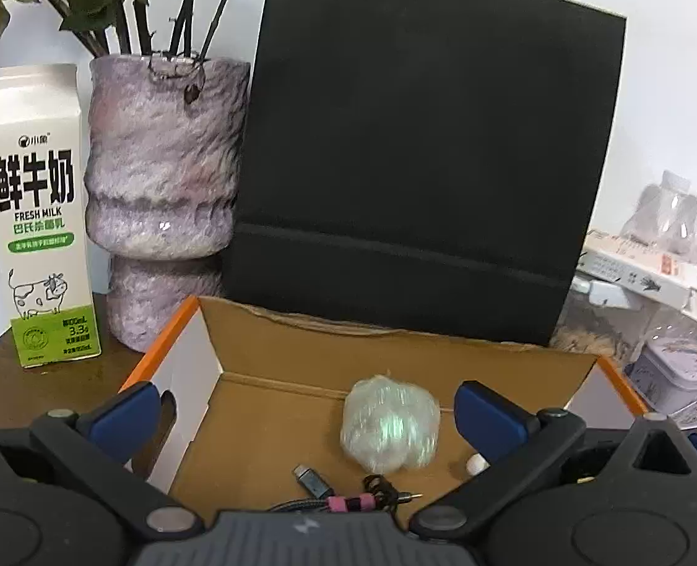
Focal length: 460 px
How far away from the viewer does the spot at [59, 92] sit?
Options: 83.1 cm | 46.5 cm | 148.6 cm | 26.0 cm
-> 26.0 cm
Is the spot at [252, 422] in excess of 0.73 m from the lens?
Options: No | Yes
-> No
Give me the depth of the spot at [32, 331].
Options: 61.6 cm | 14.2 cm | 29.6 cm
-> 29.6 cm
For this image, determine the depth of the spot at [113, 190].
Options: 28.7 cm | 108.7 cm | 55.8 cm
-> 28.7 cm
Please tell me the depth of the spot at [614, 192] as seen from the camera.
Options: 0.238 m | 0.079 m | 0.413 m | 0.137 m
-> 0.413 m
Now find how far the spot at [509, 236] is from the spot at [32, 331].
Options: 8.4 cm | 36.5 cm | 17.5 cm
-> 36.5 cm
